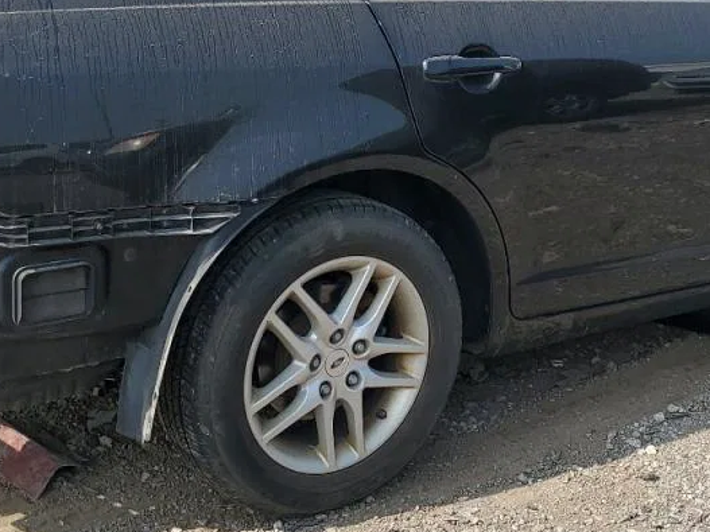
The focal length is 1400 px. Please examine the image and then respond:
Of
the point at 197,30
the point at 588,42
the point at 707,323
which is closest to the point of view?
the point at 197,30

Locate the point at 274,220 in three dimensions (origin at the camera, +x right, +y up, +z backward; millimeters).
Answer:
(-178, 102, -3077)

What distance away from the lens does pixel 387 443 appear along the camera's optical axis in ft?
11.1

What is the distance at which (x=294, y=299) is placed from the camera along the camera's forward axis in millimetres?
3141

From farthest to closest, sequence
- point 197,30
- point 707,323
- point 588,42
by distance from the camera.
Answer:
point 707,323, point 588,42, point 197,30

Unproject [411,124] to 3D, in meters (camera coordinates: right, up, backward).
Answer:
(0.13, 0.32, -3.18)

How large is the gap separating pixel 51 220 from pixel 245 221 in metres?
0.43

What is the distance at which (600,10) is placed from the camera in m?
3.58

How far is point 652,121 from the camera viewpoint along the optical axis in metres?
3.64

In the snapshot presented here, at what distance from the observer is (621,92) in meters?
3.56

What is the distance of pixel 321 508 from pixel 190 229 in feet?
2.66

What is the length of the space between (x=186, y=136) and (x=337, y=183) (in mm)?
455

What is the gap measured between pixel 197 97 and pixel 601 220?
48.9 inches

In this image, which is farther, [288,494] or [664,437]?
[664,437]

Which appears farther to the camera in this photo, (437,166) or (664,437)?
(664,437)

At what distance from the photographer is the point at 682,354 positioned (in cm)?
439

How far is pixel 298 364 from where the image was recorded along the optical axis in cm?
318

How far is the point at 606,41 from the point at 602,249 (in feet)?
1.80

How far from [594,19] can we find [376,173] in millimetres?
766

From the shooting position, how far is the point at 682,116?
12.1 feet

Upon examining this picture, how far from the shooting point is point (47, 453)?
3.44 meters

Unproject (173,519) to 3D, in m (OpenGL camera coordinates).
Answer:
(-0.43, -0.59, -3.35)
